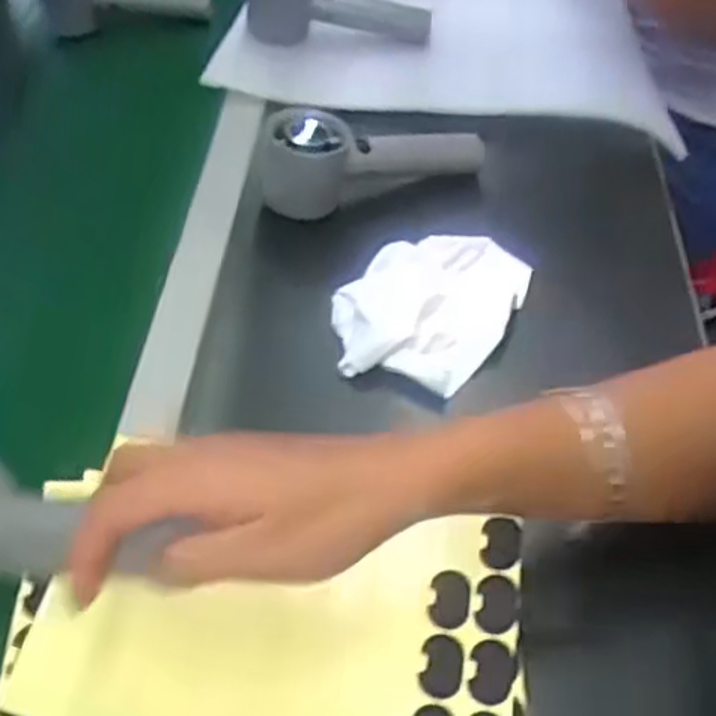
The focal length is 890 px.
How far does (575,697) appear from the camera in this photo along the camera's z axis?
1.349 ft

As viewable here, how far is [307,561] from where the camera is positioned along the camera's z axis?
32.7 cm

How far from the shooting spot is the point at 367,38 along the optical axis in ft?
2.445

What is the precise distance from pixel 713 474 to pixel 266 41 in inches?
21.54

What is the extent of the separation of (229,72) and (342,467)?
1.947 ft

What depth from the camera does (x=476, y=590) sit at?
1.391 feet

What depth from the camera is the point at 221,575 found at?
328 mm

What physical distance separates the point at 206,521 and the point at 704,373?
0.221 metres

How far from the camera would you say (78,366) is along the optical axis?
114.1cm

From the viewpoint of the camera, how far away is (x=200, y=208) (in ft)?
2.556

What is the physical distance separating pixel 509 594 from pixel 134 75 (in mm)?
678

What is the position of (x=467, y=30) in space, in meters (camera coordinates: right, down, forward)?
(0.104, -0.313, 0.840)

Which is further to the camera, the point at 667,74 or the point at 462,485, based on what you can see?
the point at 667,74

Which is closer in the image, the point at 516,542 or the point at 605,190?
the point at 516,542

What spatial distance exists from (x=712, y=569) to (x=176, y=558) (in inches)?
10.57

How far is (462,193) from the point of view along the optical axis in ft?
2.172

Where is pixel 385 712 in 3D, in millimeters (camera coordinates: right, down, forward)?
(12, 154, 388)

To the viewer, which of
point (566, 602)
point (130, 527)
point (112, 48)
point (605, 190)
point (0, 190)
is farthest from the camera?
point (0, 190)

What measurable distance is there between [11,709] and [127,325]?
0.853 m

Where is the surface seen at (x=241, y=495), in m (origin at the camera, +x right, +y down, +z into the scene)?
(-0.043, 0.050, 0.327)

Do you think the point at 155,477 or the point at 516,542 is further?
the point at 516,542

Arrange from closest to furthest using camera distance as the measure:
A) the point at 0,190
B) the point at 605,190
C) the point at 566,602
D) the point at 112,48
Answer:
the point at 566,602
the point at 605,190
the point at 112,48
the point at 0,190

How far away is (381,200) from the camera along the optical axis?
63.6cm
